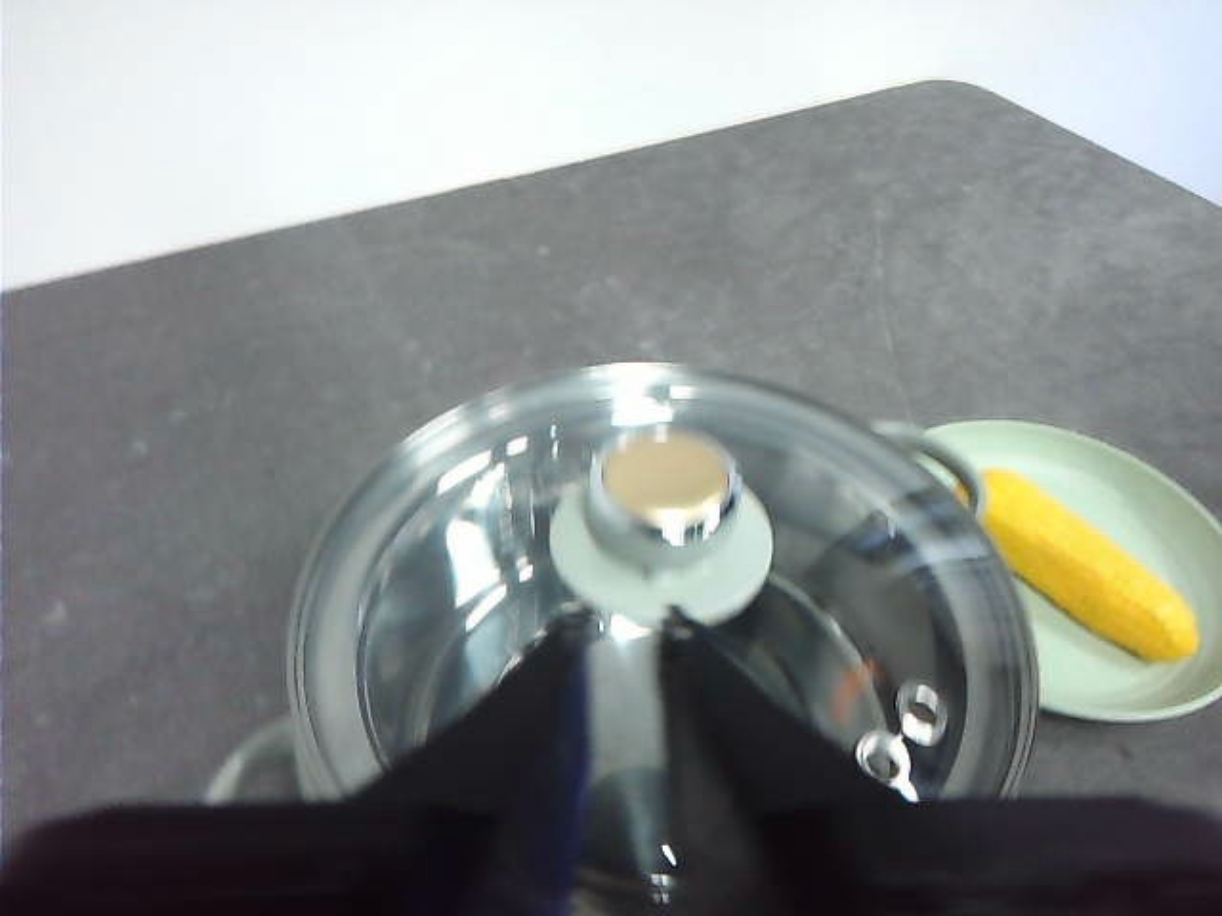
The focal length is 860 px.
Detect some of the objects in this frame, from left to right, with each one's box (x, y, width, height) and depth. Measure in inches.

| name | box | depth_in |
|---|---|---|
| glass pot lid | [288, 364, 749, 512] | 13.3 |
| light green plate | [930, 420, 292, 301] | 16.9 |
| yellow corn cob | [983, 469, 216, 191] | 17.7 |

